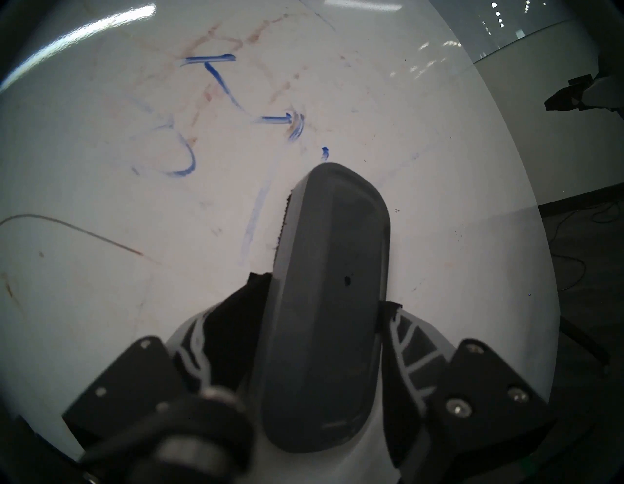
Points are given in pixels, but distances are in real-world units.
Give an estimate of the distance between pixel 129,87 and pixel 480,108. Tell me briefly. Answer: Around 51.5cm, point to point.
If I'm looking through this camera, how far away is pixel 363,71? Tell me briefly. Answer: Roughly 17.3cm from the viewpoint.
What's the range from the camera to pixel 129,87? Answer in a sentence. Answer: Its depth is about 8.3cm.
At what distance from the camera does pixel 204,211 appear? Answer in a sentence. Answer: I'd say 9.4cm.
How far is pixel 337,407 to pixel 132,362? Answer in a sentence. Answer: My estimate is 7.9cm.
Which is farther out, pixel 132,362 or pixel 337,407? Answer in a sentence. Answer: My answer is pixel 337,407.
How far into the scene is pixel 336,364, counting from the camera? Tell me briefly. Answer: Looks like 9.6cm.
